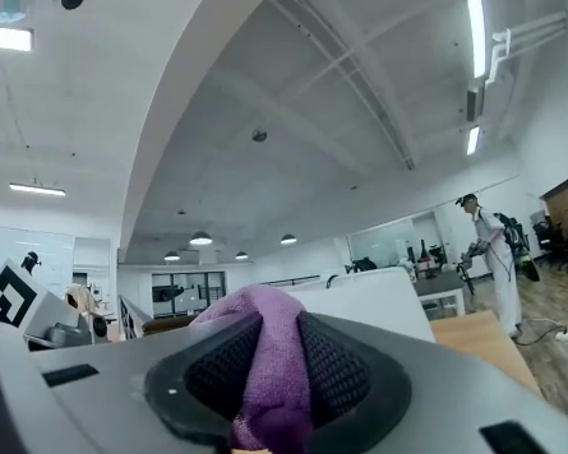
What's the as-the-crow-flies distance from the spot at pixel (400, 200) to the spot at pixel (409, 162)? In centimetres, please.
Approximately 117.4 cm.
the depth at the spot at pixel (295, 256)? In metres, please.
The spot at pixel (295, 256) sits about 6.515 m away.
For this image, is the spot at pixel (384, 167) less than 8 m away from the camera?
Yes
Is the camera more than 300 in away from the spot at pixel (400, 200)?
No
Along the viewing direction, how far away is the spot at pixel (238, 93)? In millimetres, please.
2419 mm, roughly.
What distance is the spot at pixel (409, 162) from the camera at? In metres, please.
The spot at pixel (409, 162) sits about 4.765 m away.
